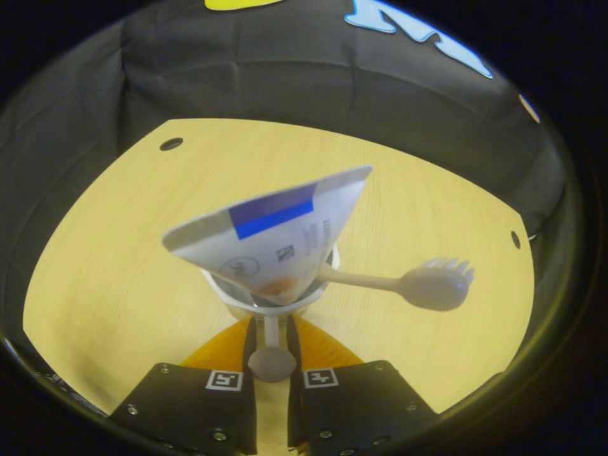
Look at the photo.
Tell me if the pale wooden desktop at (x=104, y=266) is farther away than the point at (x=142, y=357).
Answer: Yes
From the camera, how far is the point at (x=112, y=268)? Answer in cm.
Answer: Approximately 16.4 cm
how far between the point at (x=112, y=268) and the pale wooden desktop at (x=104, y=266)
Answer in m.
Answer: Approximately 0.019 m
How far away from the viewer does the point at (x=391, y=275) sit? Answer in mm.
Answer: Approximately 213 mm
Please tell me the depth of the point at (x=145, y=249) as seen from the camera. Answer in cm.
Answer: Approximately 18.8 cm
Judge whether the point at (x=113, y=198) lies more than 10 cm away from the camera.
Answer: Yes
